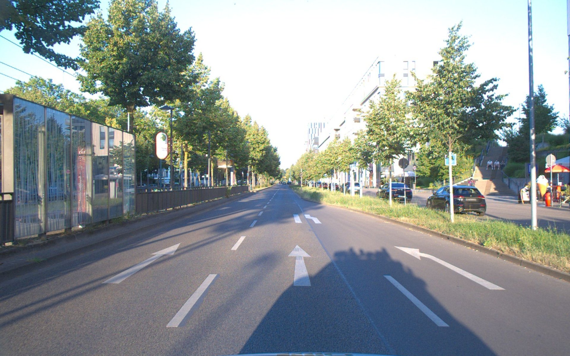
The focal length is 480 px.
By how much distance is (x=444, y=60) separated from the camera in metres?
16.9

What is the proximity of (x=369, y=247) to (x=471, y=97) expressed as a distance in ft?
24.4

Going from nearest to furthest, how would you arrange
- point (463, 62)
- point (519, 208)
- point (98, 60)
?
point (98, 60) < point (463, 62) < point (519, 208)

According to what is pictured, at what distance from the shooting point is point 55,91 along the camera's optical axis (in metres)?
66.6

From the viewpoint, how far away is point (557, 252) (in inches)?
382

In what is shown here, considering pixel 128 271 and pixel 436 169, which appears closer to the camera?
pixel 128 271

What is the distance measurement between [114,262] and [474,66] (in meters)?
13.0

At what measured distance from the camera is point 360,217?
2293cm

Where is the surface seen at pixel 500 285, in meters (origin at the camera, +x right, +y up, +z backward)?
(3.33, -1.67, -7.59)

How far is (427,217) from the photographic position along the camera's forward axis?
19336 millimetres

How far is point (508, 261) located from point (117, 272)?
7803mm

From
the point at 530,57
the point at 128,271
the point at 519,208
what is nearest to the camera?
the point at 128,271

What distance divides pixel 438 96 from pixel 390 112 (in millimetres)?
9161

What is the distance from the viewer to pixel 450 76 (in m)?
17.4

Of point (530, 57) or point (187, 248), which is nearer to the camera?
point (187, 248)

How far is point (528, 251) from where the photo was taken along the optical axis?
9870mm

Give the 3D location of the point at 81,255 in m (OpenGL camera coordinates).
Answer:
(-4.29, -1.58, -9.89)

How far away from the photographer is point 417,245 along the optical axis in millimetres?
12514

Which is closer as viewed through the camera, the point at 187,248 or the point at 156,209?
the point at 187,248

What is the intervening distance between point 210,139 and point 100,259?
23.5 metres

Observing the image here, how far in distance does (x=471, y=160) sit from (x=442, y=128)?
4382 cm

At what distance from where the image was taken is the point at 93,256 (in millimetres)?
9981

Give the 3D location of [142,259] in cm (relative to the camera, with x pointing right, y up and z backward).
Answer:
(-300, -164, -975)
